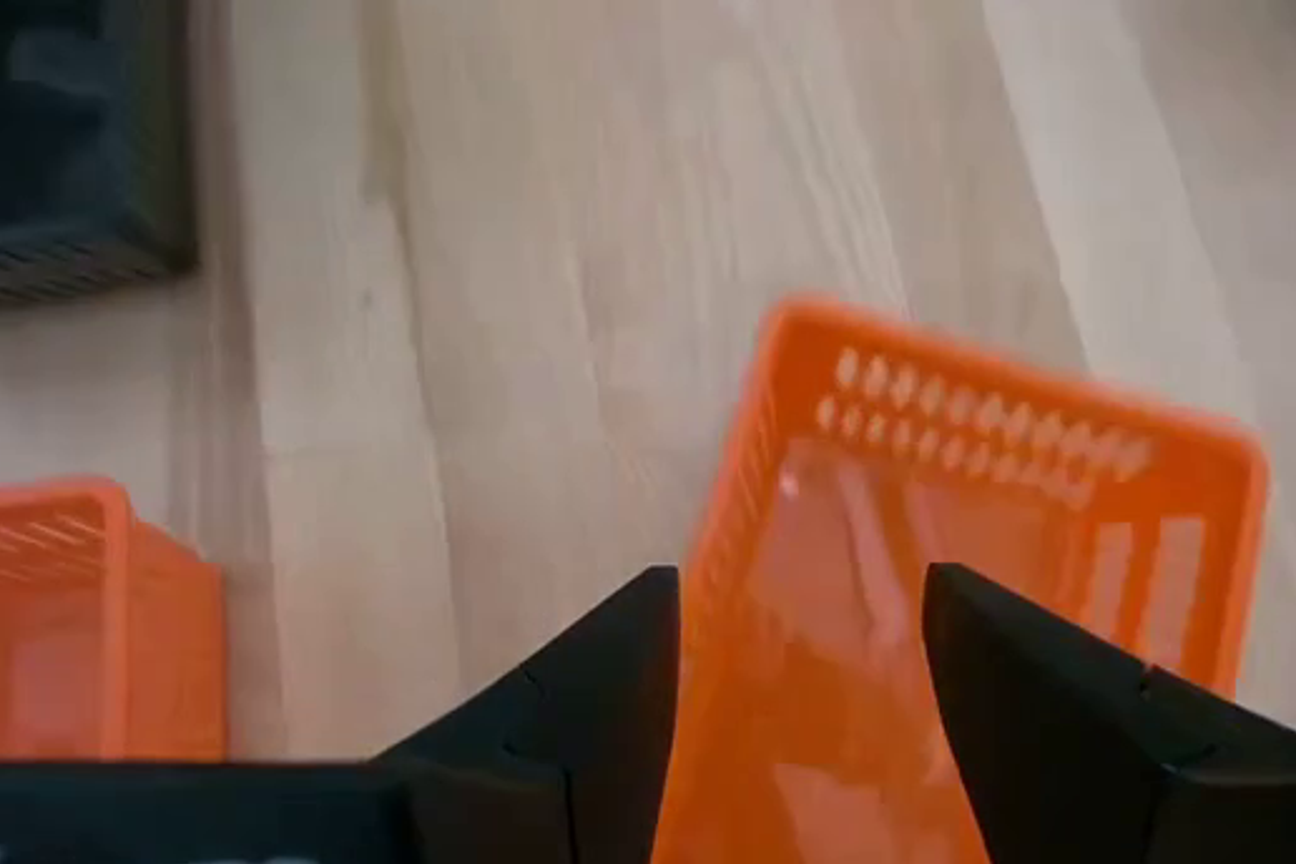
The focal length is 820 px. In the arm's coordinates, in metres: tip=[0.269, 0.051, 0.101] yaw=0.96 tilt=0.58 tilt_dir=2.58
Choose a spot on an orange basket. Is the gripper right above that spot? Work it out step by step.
Orange basket: at (69, 604)
Where the gripper would land: (773, 618)
Offset right in the picture ≈ -0.184 m
Offset up in the picture ≈ 0.001 m
Picture right, in the arm's axes = (cos(yaw), sin(yaw)) = (cos(0.96), sin(0.96)) = (0.574, 0.819)
Picture up, in the arm's axes = (-sin(yaw), cos(yaw)) = (-0.819, 0.574)
Move = offset right × picture right + offset up × picture up = -0.184 × (0.574, 0.819) + 0.001 × (-0.819, 0.574) = (-0.106, -0.150) m
Target = tip + move = (0.269, 0.051) + (-0.106, -0.150) = (0.163, -0.099) m
Length of the move = √((-0.106)² + (-0.150)²) = 0.184 m
Lined up (within 0.02 m)? 0.184 ≥ 0.02, so no
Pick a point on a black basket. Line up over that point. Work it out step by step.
Black basket: at (51, 76)
Where the gripper would land: (773, 618)
Offset right in the picture ≈ -0.219 m
Offset up in the picture ≈ 0.159 m
Picture right, in the arm's axes = (cos(yaw), sin(yaw)) = (cos(0.96), sin(0.96)) = (0.574, 0.819)
Picture up, in the arm's axes = (-sin(yaw), cos(yaw)) = (-0.819, 0.574)
Move = offset right × picture right + offset up × picture up = -0.219 × (0.574, 0.819) + 0.159 × (-0.819, 0.574) = (-0.256, -0.088) m
Target = tip + move = (0.269, 0.051) + (-0.256, -0.088) = (0.013, -0.037) m
Length of the move = √((-0.256)² + (-0.088)²) = 0.271 m
Lined up to begin with (within 0.02 m)? 0.271 ≥ 0.02, so no
